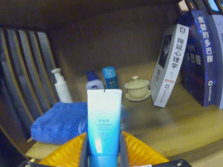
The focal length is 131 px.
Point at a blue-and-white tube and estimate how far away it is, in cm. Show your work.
Location: (104, 111)
Endpoints: (87, 130), (120, 130)
Size in the image = 120 − 87 = 33 px
True size ≈ 3.2 cm
Distance from the camera = focal length × true size ÷ size in the image = 131 × 3.2 ÷ 33 = 12.7 cm
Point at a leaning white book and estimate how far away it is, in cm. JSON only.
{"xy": [170, 62], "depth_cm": 28.9}
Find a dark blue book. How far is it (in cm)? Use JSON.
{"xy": [205, 55], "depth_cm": 21.9}
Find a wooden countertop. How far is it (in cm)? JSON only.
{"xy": [189, 122], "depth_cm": 22.9}
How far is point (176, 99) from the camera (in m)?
0.343
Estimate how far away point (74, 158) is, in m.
0.083
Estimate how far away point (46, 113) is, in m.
0.320
